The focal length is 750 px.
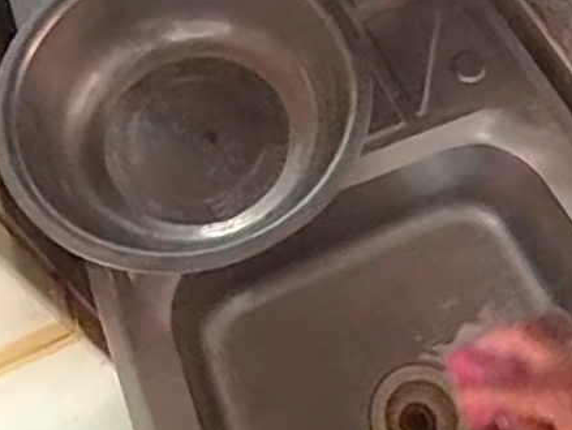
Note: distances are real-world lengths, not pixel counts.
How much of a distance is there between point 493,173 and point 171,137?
36.3 cm

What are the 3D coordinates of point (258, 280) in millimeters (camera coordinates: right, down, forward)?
(-30, 71, 862)

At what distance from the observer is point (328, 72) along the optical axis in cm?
73.7

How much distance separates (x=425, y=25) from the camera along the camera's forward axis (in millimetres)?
827

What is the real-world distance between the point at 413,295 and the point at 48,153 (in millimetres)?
440

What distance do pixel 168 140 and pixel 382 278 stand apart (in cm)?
29.7

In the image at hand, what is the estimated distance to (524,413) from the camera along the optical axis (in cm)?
50.8

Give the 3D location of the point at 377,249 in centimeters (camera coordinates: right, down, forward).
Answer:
(10.8, 3.8, 88.5)

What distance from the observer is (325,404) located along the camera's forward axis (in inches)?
33.69

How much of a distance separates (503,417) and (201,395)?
0.372 meters

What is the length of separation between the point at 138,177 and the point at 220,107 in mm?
114

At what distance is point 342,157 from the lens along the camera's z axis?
2.184 feet

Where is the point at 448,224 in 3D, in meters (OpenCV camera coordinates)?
(0.191, 0.009, 0.877)

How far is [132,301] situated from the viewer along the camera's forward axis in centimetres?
70.7

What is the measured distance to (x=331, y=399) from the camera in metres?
0.860

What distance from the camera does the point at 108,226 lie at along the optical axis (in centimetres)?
71.5

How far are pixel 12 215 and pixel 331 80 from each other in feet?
1.053

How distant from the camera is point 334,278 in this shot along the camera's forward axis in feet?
2.892
